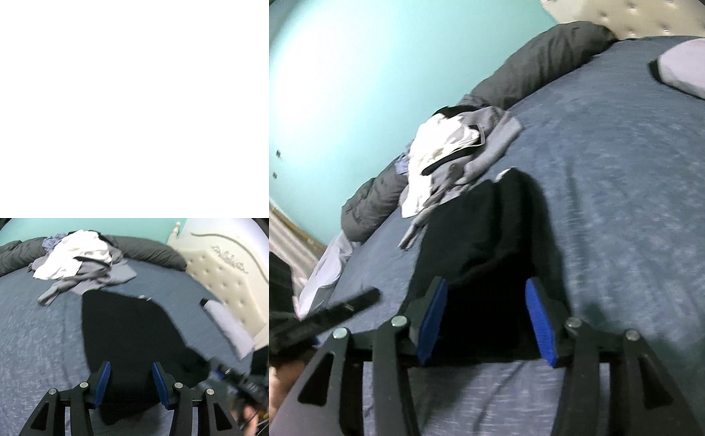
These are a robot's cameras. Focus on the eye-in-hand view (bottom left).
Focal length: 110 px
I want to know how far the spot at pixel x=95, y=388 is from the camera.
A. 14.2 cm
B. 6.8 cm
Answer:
B. 6.8 cm
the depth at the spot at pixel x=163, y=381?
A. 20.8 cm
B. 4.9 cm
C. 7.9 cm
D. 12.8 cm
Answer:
C. 7.9 cm
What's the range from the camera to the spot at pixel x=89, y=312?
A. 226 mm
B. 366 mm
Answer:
A. 226 mm
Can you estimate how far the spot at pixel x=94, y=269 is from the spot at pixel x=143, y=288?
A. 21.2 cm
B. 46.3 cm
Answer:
A. 21.2 cm
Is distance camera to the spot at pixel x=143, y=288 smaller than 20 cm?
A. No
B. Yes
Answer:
A. No
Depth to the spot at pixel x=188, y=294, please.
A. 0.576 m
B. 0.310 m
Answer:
A. 0.576 m
